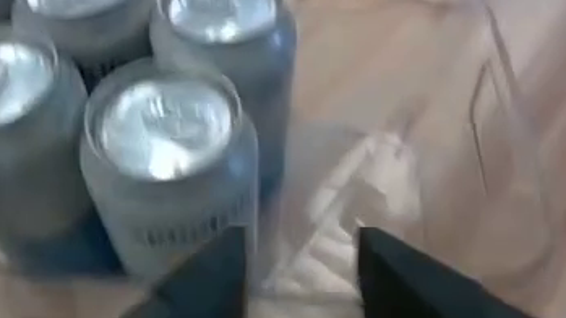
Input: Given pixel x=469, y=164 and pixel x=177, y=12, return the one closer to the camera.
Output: pixel x=177, y=12
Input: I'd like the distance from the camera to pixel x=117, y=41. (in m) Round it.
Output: 0.23 meters
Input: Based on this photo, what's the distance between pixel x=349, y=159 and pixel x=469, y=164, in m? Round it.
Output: 0.08 meters
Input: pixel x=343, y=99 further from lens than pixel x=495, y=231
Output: yes
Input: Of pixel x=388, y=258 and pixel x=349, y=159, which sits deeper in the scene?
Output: pixel x=349, y=159
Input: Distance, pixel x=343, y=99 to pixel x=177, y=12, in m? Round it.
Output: 0.17 meters
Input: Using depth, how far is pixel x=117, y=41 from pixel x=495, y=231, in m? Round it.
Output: 0.23 meters
